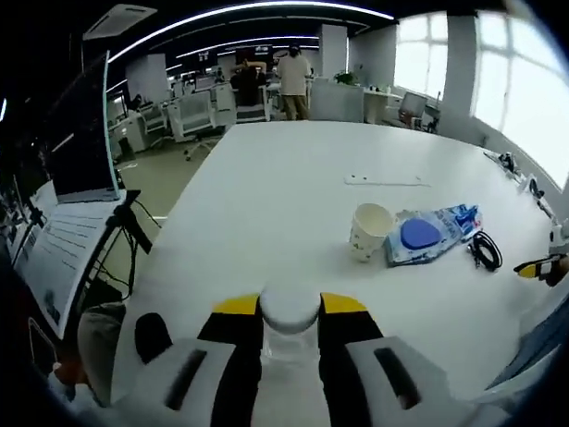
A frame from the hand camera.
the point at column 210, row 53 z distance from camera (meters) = 2.214
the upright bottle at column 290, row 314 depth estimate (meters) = 0.090
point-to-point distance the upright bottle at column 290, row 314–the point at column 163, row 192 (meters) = 2.296
